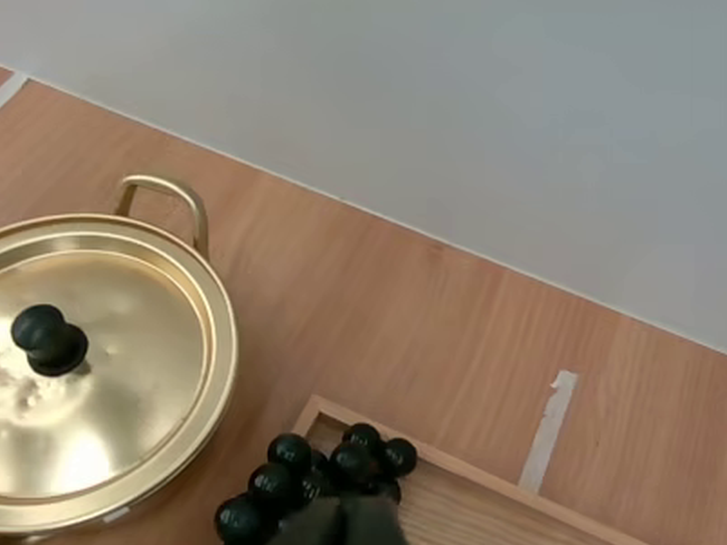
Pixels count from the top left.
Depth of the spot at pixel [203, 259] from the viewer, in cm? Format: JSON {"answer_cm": 37.7}
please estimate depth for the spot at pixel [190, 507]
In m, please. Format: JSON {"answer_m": 0.377}
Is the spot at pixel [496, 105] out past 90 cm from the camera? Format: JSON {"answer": false}
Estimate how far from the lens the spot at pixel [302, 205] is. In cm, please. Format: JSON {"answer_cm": 49.9}
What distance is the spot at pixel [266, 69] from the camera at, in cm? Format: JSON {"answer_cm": 43.7}
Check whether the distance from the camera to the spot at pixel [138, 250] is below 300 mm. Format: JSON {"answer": false}
